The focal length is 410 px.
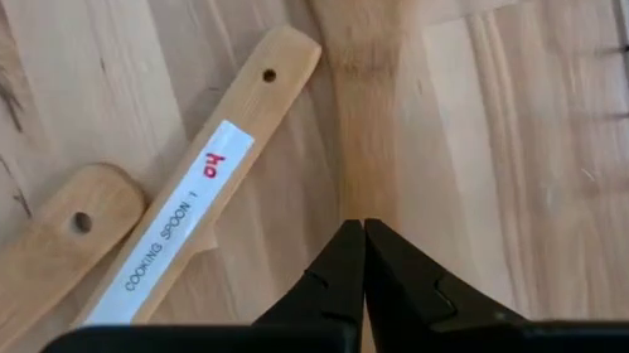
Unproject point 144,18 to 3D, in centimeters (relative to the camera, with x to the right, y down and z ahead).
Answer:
(-5.7, -5.3, 13.6)

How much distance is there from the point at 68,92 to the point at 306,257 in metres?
0.10

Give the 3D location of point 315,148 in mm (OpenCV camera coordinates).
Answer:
(1, -10, 146)

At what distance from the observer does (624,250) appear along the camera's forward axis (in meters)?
0.16

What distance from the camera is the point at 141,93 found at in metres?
0.14

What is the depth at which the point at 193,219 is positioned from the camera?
14.1cm

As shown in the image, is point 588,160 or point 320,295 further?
point 588,160

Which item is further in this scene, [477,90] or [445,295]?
[477,90]

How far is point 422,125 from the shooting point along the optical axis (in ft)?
0.49

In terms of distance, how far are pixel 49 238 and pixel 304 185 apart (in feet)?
0.29

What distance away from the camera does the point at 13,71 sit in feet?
0.45

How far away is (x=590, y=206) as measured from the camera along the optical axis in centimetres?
15.6

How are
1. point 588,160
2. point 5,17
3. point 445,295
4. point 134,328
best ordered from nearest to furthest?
point 134,328 → point 445,295 → point 5,17 → point 588,160

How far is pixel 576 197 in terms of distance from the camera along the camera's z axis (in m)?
0.15

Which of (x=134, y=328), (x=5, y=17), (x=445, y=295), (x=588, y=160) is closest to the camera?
(x=134, y=328)

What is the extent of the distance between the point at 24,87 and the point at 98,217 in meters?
0.05

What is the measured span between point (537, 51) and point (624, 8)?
3.7cm

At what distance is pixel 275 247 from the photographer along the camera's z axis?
0.15 meters

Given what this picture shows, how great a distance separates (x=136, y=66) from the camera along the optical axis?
0.454ft

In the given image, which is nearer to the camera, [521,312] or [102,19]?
[102,19]

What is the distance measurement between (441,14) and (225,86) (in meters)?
0.08

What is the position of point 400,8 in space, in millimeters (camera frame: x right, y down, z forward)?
(31, -60, 142)
